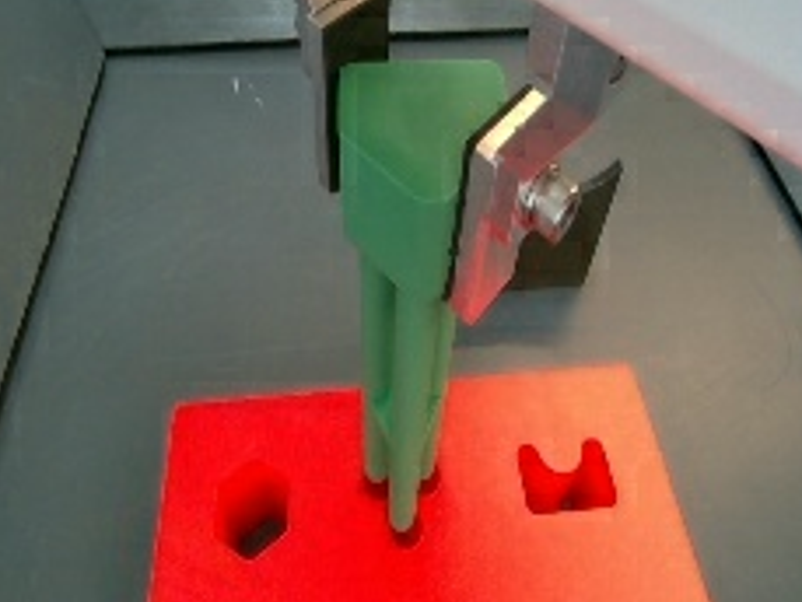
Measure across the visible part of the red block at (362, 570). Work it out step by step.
Real span ≈ 22.6 cm
Edges: (155, 570), (698, 570)
Span in pixels = 698 − 155 = 543 px
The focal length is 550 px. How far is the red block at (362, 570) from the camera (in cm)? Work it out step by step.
Depth = focal length × real span ÷ span in pixels = 550 × 22.6 ÷ 543 = 22.9 cm
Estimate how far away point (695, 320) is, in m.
0.35
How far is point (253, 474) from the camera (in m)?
0.25
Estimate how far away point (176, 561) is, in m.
0.23
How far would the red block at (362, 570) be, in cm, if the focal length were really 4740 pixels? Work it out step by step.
Depth = focal length × real span ÷ span in pixels = 4740 × 22.6 ÷ 543 = 197.3 cm
